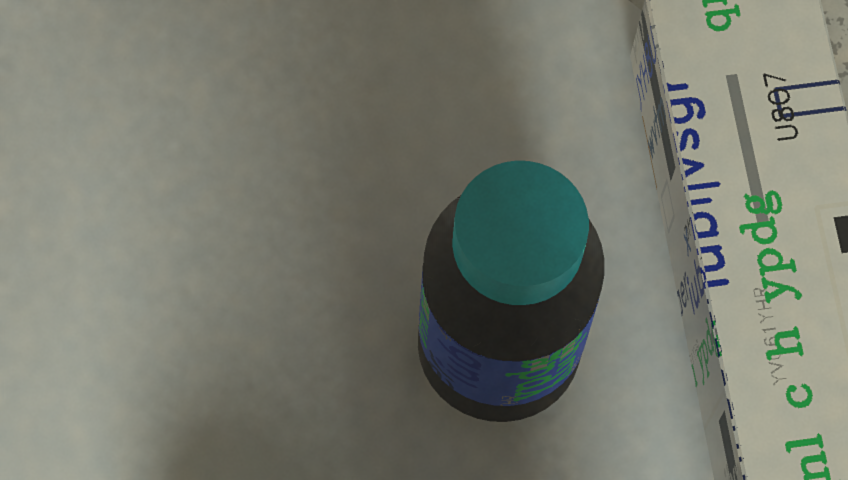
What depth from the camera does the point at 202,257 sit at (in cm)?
58.1

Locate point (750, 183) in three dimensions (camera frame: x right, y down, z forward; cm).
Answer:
(8.2, -1.4, 55.3)

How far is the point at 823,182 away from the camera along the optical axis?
55.3 cm

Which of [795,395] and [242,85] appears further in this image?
[242,85]

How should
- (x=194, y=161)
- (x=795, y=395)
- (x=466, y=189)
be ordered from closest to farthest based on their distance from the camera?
(x=466, y=189) → (x=795, y=395) → (x=194, y=161)

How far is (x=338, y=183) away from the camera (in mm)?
590

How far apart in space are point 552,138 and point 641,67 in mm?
31

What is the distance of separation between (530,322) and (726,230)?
70 mm

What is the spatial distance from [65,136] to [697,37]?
0.556ft

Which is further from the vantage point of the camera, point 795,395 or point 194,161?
point 194,161

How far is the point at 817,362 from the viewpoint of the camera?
0.537 metres

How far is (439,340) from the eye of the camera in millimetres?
531

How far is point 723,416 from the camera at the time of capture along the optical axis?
0.540 meters

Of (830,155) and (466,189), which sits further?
(830,155)

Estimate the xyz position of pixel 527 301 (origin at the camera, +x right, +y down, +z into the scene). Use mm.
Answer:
(23, 14, 498)

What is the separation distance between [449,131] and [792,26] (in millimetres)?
95

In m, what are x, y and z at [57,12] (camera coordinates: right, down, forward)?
(-0.100, -0.062, 0.605)

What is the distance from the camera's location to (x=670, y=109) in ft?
1.836

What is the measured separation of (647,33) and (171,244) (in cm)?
13.6

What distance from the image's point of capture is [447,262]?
19.98 inches

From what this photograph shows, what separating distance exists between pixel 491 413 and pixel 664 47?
10.3cm

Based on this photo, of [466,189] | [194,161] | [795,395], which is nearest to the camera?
[466,189]

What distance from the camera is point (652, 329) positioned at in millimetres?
577
